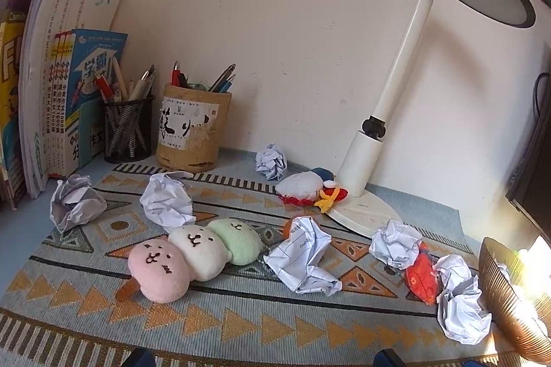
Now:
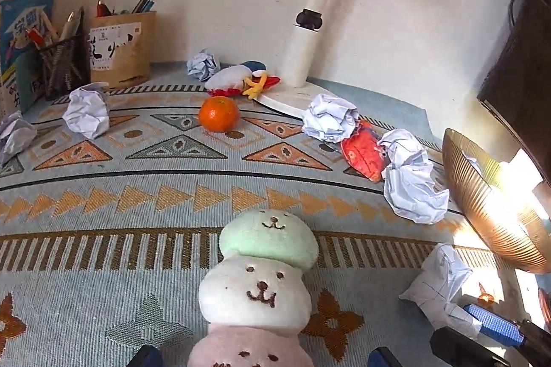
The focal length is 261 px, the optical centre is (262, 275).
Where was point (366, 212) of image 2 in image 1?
[426, 338]
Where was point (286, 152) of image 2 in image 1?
[361, 279]
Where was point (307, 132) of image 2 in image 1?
[374, 255]
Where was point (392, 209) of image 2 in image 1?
[443, 332]
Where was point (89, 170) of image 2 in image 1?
hidden
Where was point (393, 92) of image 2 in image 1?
[433, 195]
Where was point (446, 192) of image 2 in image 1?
[489, 316]
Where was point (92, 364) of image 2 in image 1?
out of view
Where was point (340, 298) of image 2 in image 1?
out of view
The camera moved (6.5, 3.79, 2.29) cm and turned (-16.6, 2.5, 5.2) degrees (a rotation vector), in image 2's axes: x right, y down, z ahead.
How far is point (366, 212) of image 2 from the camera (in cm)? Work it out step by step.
In image 1: (426, 338)
Lens distortion: too large to triangulate
Depth by eye: about 20.8 cm
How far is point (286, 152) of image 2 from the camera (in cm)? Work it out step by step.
In image 1: (361, 279)
Lens distortion: too large to triangulate
Depth by eye: about 22.8 cm
